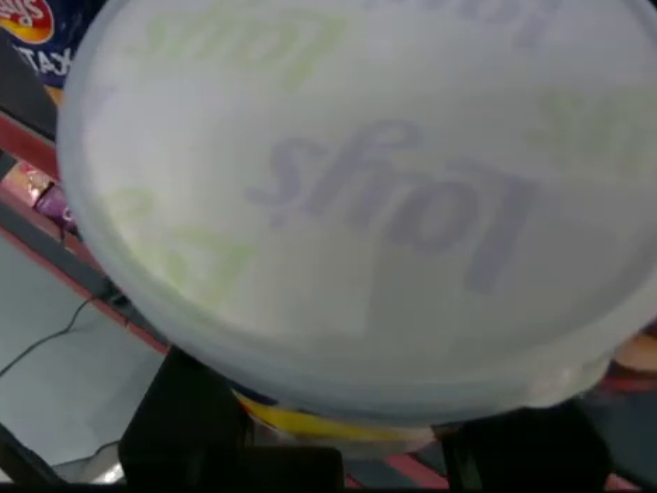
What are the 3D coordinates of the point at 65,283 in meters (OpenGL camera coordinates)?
(-0.768, -0.107, -1.283)

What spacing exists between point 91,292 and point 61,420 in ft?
1.113

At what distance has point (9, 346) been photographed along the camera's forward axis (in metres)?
1.224

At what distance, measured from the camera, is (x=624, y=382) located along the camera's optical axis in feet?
0.848

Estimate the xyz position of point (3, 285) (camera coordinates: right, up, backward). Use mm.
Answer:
(-967, -117, -1295)

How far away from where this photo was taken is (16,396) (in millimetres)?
1175

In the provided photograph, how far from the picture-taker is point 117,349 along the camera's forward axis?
1226mm

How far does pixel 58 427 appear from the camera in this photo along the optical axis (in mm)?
1143

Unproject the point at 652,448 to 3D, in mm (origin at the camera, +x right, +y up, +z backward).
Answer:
(194, -122, -288)

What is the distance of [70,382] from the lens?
1194 mm

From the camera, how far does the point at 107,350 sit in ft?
4.026

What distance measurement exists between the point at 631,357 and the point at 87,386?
1.283 m

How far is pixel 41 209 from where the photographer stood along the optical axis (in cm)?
88.2

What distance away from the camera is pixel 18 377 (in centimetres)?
119.7
